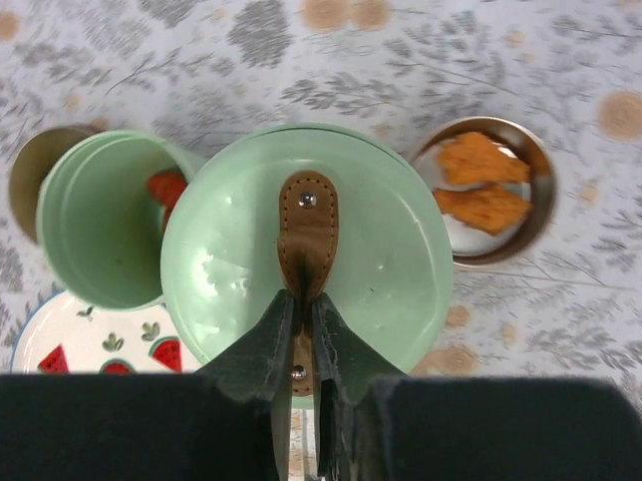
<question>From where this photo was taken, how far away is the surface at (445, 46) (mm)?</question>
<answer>Around 370 mm.</answer>
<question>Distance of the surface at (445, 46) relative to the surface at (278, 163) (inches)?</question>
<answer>Roughly 11.5 in.</answer>
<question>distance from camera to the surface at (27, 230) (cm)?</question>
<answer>36.5 cm, roughly.</answer>
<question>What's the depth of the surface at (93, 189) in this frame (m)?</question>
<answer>Maybe 0.283 m.</answer>
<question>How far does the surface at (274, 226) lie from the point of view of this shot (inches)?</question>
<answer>Depth: 5.7 in.</answer>
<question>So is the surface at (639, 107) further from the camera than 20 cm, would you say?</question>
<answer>yes</answer>
